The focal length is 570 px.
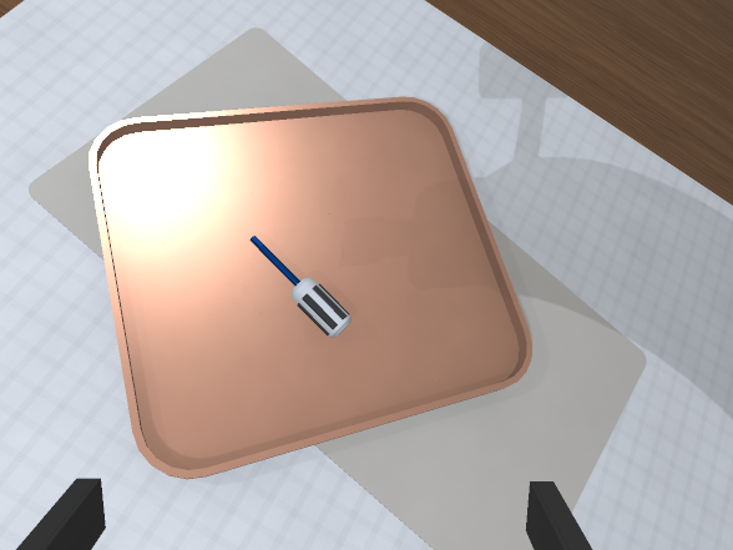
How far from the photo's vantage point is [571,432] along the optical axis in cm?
45.0

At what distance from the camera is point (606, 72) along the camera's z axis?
74.67 inches

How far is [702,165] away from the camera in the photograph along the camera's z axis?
1.863m

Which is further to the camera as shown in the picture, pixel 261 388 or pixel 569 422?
pixel 569 422

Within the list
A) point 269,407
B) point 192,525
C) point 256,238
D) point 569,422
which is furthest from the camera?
point 569,422

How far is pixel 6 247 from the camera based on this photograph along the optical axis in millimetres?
385

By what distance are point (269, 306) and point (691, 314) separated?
1.277ft

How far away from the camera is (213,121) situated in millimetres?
451

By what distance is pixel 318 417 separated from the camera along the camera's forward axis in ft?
1.305

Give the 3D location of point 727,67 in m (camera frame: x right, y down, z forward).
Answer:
(1.336, -0.766, 2.088)

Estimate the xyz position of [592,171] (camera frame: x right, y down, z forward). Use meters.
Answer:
(0.223, -0.102, 0.557)

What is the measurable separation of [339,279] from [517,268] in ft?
0.529

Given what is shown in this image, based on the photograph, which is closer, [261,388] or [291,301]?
[261,388]

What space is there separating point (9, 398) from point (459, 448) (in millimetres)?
304

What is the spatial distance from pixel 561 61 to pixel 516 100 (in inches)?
58.31

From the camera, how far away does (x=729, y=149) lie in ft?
6.331

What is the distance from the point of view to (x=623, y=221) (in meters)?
0.545
